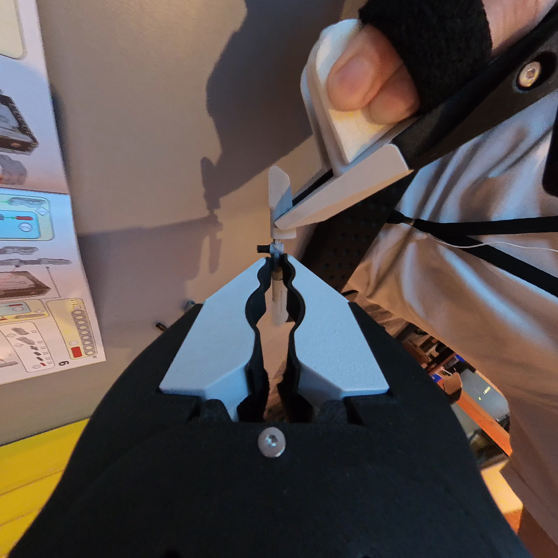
Identify the one closer to the camera: the instruction sheet seen at column 45, row 271 or pixel column 75, row 96.

pixel column 75, row 96

What distance separates the instruction sheet seen at column 45, row 271 from the grey table seen at column 136, row 121? (in cm)

10.9

Can you tell how far the pale grey beam seen at column 277, row 297 is from the camera? (in cm)

15.7

Which is the closer of the two, the black pin seen at column 262, row 249 or pixel column 331, row 134?

pixel column 331, row 134

Which is nearer to the camera, would you say: pixel column 52, row 360 or the grey table seen at column 136, row 121?

grey table seen at column 136, row 121

